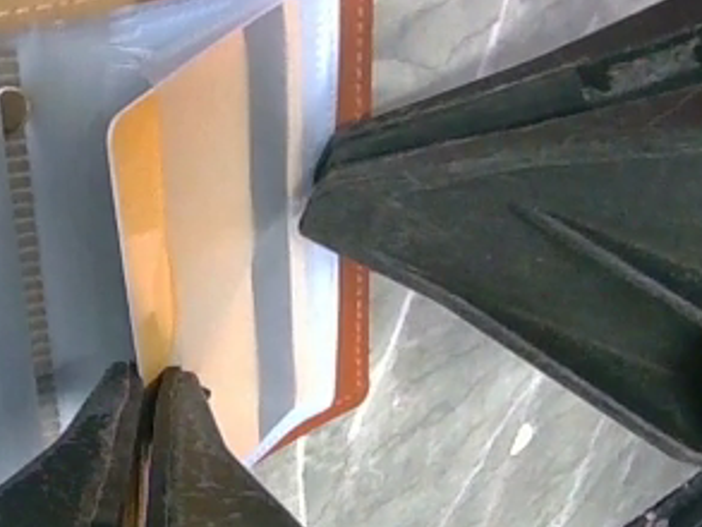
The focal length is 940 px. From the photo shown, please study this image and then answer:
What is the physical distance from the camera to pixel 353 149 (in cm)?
17.3

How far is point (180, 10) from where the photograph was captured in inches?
5.88

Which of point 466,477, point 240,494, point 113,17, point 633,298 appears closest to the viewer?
point 240,494

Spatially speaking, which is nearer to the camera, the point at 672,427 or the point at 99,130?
the point at 99,130

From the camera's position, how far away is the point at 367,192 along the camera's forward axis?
16.0 centimetres

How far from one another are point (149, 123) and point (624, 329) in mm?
87

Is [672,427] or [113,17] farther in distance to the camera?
[672,427]

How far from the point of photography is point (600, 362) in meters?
0.17

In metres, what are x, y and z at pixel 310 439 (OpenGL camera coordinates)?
(-0.010, -0.040, -0.214)

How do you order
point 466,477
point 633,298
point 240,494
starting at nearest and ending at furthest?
point 240,494, point 633,298, point 466,477

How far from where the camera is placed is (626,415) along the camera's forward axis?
6.56 inches

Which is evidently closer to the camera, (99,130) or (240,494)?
(240,494)

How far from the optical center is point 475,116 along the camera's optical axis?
168mm

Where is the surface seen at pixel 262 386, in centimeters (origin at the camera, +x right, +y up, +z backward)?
(-1.7, -2.4, -18.0)

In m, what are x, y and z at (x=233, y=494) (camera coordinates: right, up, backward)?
(-0.012, -0.023, -0.094)

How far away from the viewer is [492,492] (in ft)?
0.94

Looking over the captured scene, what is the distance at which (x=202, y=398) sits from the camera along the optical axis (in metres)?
0.13

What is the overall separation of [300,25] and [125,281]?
0.06 metres

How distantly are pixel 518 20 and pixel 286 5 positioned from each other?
0.08 m

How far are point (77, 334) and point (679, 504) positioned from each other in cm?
31.7

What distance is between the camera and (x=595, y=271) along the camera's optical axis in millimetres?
162

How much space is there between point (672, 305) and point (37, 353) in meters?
0.10

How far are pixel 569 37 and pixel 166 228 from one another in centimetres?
13.4
